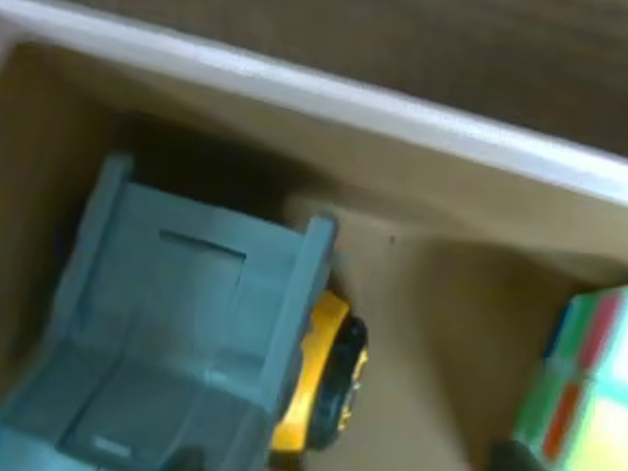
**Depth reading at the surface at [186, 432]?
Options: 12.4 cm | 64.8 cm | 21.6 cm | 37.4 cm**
12.4 cm

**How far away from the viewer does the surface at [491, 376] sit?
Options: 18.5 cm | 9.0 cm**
18.5 cm

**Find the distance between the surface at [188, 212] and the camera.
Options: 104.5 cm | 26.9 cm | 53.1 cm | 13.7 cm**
13.7 cm

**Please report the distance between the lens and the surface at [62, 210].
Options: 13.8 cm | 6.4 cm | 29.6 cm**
13.8 cm

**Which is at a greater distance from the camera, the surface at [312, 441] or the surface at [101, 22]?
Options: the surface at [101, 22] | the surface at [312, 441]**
the surface at [312, 441]

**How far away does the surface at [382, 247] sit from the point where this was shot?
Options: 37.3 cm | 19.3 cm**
19.3 cm

